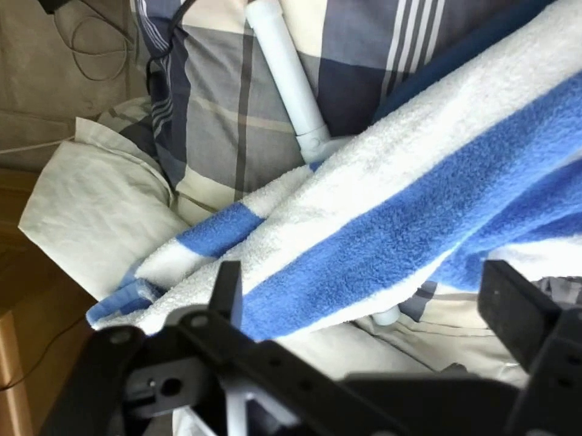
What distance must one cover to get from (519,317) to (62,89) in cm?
124.5

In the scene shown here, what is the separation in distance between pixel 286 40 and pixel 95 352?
369 mm

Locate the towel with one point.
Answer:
[361, 255]

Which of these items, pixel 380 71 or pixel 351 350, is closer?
pixel 380 71

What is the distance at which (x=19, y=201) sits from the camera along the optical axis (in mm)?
1024

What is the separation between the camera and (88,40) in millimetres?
1076

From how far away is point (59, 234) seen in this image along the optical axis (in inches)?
19.85

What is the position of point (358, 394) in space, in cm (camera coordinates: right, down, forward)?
(1.3, 3.5, 8.8)

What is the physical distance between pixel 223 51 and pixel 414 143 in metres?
0.222

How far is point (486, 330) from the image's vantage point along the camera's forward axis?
0.494 metres

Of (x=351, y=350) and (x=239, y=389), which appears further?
(x=351, y=350)

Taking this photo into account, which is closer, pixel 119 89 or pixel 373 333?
pixel 373 333

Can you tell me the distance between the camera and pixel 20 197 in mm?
1042

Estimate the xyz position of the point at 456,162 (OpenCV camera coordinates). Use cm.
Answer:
(11.1, -3.7, 30.3)

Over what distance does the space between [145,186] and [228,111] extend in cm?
12.8

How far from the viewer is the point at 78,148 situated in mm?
521

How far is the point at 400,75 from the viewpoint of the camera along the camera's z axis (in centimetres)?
40.9

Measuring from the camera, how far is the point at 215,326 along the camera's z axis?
0.112m
